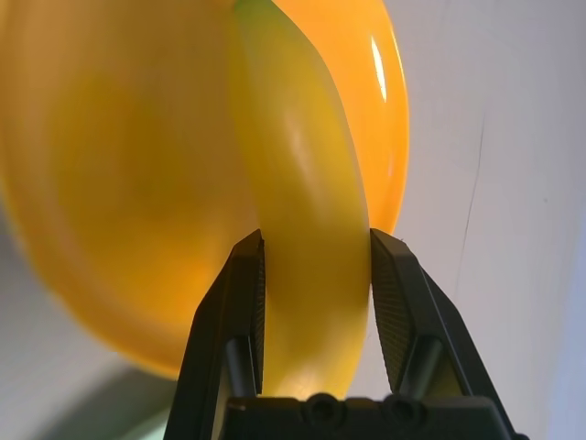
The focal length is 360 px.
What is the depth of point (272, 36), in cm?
9.8
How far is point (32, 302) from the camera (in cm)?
11.8
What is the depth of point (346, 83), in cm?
19.0
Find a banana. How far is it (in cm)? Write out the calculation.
Pixel: (306, 211)
Edge pixels: (256, 201), (363, 191)
Size in pixels = sqrt((363 - 256)^2 + (201 - 191)^2) = 107 px
True size ≈ 3.3 cm
Depth = focal length * true size / size in pixels = 360 * 3.3 / 107 = 11.1 cm
